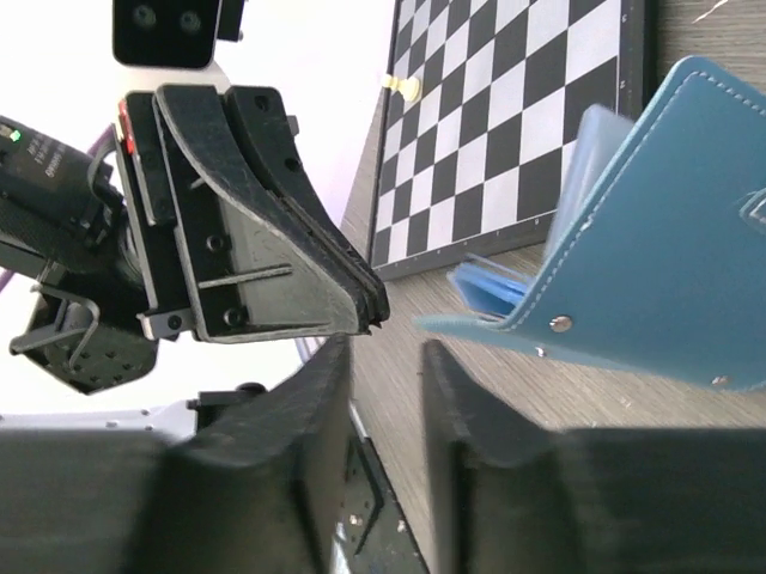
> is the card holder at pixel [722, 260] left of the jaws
no
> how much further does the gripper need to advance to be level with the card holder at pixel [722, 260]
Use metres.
0.016 m
